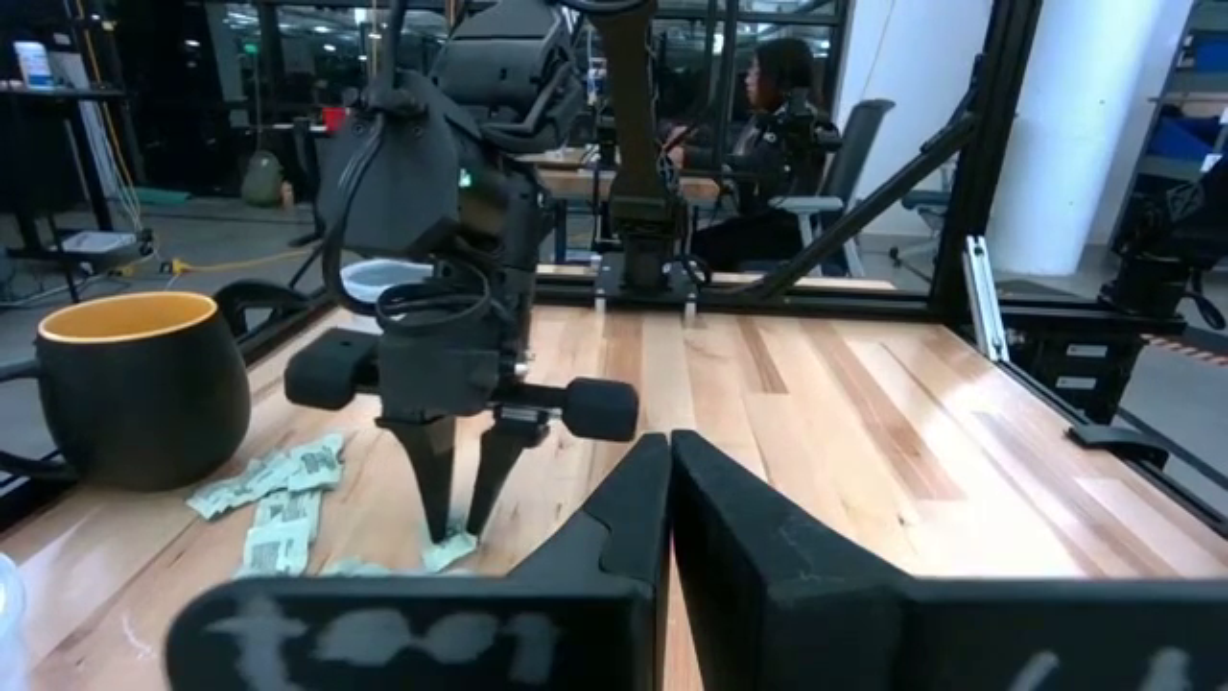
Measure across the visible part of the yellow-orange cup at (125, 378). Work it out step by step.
Real size ~ 12.3 cm
Endpoints: (125, 294), (125, 488)
Size in the image = 488 - 294 = 194 px
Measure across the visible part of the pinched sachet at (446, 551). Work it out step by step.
Real size ~ 3.3 cm
Endpoints: (422, 567), (472, 535)
Size in the image = sqrt((472 - 422)**2 + (567 - 535)**2) = 59 px
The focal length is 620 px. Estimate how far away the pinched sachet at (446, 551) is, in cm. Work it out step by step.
Distance from the camera = focal length * real size / size in the image = 620 * 3.3 / 59 = 34.7 cm
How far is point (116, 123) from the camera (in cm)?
342.1
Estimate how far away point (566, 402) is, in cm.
32.9
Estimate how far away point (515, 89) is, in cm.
31.6
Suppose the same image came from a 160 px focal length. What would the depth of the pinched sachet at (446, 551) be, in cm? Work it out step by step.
Distance from the camera = focal length * real size / size in the image = 160 * 3.3 / 59 = 8.9 cm
